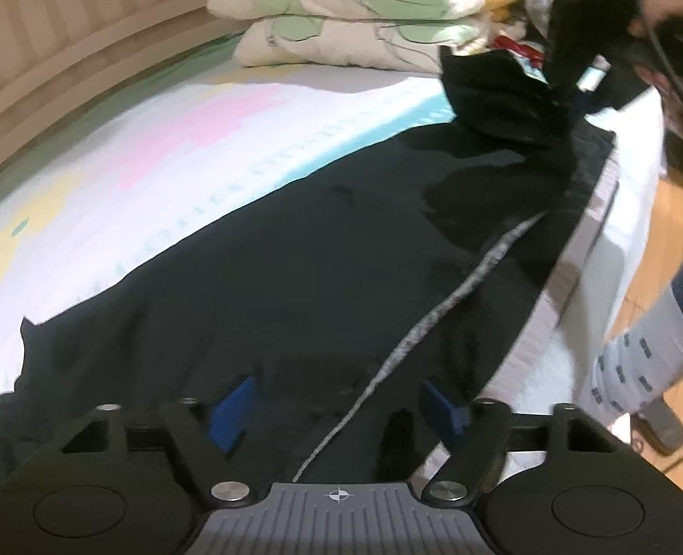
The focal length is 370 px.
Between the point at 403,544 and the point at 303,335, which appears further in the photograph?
the point at 303,335

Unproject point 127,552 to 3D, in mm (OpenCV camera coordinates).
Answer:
(-34, 42, 38)

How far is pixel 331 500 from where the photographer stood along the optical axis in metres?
0.06

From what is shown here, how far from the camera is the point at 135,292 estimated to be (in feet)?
0.81

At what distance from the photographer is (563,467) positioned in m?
0.06

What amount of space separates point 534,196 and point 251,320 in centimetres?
22.6

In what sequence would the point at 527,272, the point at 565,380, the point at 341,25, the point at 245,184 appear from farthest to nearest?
1. the point at 341,25
2. the point at 245,184
3. the point at 527,272
4. the point at 565,380

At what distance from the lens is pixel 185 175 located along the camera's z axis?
1.357 ft

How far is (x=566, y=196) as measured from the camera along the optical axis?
249 millimetres

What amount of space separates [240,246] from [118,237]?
0.618 ft

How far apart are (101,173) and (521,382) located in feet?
2.12

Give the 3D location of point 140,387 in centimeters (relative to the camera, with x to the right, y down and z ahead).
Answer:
(-12.6, 6.7, 20.1)

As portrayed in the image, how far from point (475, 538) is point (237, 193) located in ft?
1.16

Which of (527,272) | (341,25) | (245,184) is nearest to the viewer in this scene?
(527,272)

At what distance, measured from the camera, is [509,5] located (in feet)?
1.70

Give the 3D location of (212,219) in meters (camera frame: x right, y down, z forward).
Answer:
(-0.120, -0.055, 0.332)

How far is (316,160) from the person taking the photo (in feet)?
1.20

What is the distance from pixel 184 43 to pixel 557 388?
136.6 centimetres

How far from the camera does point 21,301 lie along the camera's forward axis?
322mm

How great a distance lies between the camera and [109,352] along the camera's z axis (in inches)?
8.56

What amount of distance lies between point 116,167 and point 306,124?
12.97 inches

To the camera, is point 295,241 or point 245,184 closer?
point 295,241
